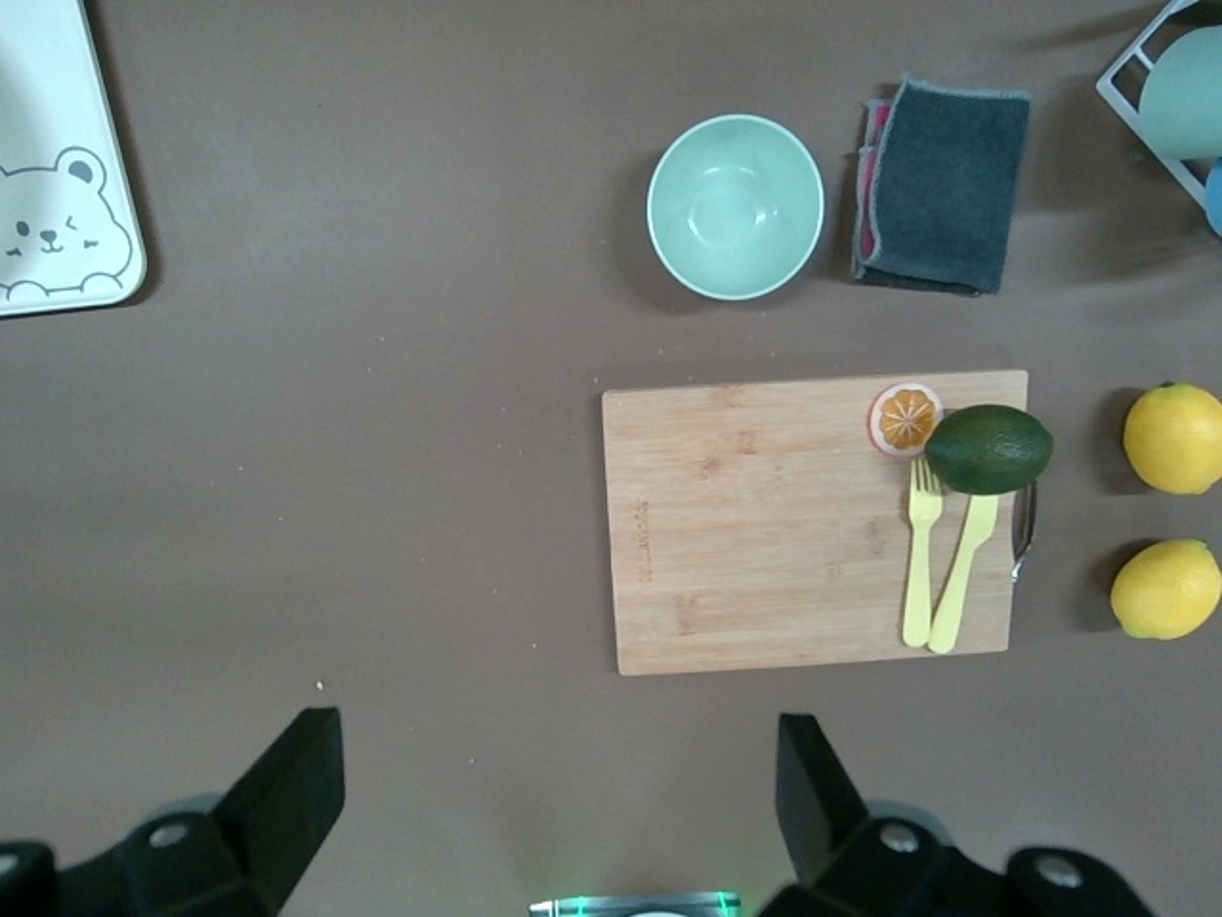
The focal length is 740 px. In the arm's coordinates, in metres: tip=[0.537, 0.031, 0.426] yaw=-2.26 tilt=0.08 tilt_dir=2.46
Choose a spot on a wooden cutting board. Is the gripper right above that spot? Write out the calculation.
Wooden cutting board: pixel (764, 526)
Going straight down, the gripper lands at: (596, 429)
Gap right in the picture: about 0.133 m
Gap up in the picture: about -0.077 m
Picture right, in the arm's axes = (cos(yaw), sin(yaw)) = (cos(-2.26), sin(-2.26)) = (-0.636, -0.772)
Picture up, in the arm's axes = (-sin(yaw), cos(yaw)) = (0.772, -0.636)
Move = gap right * picture right + gap up * picture up = 0.133 * (-0.636, -0.772) + (-0.077) * (0.772, -0.636) = (-0.144, -0.054) m
Goal = tip + move = (0.537, 0.031) + (-0.144, -0.054) = (0.393, -0.023) m
Length of the move = sqrt((-0.144)^2 + (-0.054)^2) = 0.154 m
Lined up (within 0.02 m)? 0.154 >= 0.02, so no
